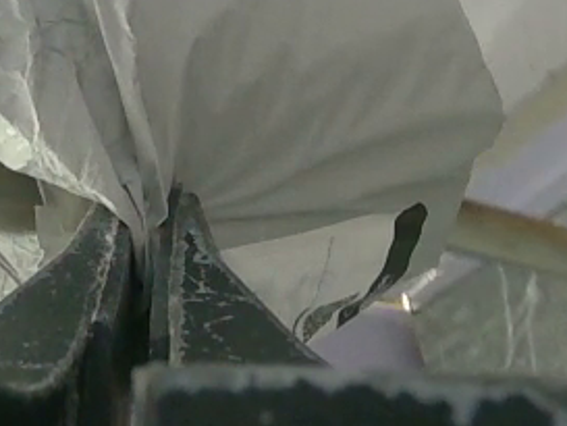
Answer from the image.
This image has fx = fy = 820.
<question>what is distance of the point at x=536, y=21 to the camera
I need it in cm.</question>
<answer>25.4 centimetres</answer>
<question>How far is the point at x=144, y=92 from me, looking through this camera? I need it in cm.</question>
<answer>13.1 centimetres</answer>
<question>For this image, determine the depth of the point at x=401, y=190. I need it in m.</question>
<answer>0.178 metres</answer>
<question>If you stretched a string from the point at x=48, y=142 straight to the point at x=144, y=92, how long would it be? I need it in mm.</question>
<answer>18 millimetres</answer>
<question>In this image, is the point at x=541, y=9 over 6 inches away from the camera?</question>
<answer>yes</answer>
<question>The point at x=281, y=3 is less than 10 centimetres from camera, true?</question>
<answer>no</answer>
